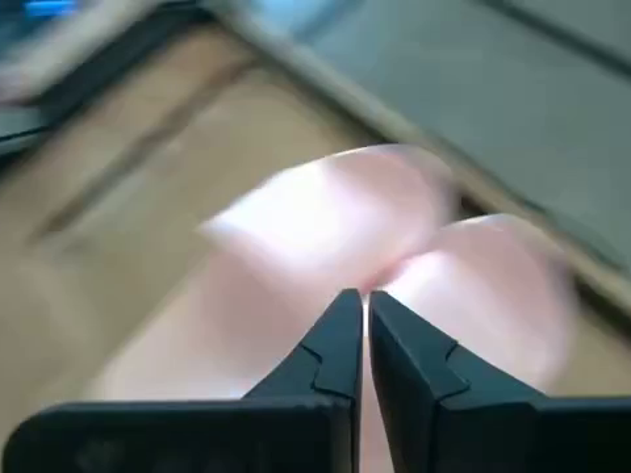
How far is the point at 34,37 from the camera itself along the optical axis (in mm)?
606

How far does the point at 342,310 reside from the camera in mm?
89

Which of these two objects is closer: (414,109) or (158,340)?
(158,340)

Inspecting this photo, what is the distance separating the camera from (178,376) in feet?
0.841

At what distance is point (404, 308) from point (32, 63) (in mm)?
684

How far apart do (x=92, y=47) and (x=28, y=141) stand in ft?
0.495

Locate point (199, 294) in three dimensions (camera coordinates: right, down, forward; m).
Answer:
(-0.073, 0.037, 0.274)

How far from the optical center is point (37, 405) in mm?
426

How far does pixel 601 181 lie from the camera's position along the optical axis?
47.99 inches

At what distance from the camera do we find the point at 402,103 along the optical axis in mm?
1398

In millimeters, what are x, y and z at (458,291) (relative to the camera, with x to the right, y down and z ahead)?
(82, 31, 243)

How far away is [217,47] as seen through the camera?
1.820ft

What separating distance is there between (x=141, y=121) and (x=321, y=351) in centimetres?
54.0

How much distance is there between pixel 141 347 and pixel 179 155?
0.954ft

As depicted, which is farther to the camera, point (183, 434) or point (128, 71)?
point (128, 71)

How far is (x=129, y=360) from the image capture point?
26.6cm

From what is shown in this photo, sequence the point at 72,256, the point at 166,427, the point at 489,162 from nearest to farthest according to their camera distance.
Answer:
the point at 166,427, the point at 72,256, the point at 489,162
